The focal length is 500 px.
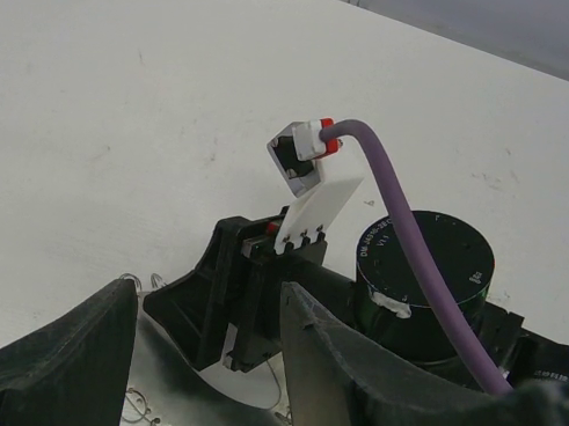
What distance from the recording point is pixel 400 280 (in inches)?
8.52

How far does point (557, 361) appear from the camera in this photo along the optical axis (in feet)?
0.827

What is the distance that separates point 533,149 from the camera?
62.7 cm

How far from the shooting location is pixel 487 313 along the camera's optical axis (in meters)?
0.243

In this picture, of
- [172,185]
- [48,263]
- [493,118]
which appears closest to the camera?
[48,263]

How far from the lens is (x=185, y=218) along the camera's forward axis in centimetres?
43.4

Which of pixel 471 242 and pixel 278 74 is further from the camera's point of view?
pixel 278 74

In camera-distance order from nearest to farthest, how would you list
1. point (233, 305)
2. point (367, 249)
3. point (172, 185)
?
point (367, 249) < point (233, 305) < point (172, 185)

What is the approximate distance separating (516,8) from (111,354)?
0.724m

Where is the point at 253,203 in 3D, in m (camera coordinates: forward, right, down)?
(0.464, -0.030, -0.009)

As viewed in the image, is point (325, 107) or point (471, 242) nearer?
point (471, 242)

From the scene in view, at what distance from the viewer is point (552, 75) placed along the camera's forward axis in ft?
2.461

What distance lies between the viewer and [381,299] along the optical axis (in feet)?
0.710

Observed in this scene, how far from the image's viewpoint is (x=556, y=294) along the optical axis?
533 mm

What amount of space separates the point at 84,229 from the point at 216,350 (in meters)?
0.166

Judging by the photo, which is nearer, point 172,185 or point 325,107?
point 172,185

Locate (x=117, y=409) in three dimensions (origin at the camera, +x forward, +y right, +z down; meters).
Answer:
(0.118, -0.041, 0.049)

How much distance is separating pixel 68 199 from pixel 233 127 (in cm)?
17.5

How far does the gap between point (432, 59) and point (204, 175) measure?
0.350 metres

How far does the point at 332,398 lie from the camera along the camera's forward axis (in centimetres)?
7.8

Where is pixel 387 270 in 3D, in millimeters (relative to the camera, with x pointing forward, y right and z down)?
(220, 43, 25)

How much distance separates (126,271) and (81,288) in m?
0.038

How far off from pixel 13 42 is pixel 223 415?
0.393 metres
